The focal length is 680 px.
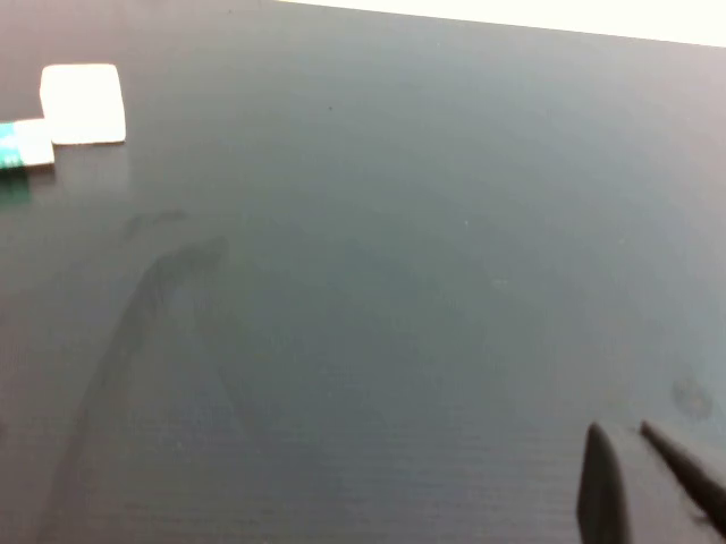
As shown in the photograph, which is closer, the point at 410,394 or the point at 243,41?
the point at 410,394

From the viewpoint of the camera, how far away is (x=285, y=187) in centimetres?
29.3

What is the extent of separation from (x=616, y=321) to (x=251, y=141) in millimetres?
177

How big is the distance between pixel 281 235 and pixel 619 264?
0.136 metres

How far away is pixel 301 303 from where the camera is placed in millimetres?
241

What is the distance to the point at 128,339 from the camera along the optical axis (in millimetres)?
219

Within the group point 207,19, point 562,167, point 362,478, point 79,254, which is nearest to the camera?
point 362,478

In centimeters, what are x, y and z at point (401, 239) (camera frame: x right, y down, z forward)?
(1.9, -1.6, 27.4)

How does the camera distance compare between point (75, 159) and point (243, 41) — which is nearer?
point (75, 159)

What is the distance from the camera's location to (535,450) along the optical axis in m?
0.205

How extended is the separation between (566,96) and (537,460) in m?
0.252

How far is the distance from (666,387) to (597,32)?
32.0 centimetres

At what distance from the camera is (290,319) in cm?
23.5

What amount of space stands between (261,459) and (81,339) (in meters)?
0.073

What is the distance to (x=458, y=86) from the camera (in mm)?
385

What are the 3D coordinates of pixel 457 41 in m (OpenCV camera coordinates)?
(0.065, -0.150, 0.433)

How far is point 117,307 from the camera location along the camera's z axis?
0.230 metres

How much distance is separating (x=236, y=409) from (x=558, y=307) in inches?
4.91

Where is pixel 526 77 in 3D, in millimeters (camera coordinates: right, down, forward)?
(101, -119, 402)

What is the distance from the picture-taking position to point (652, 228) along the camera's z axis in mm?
301

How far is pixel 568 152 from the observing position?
0.342m

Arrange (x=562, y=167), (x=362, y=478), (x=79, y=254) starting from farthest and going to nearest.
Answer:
(x=562, y=167), (x=79, y=254), (x=362, y=478)

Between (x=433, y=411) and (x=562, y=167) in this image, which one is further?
(x=562, y=167)
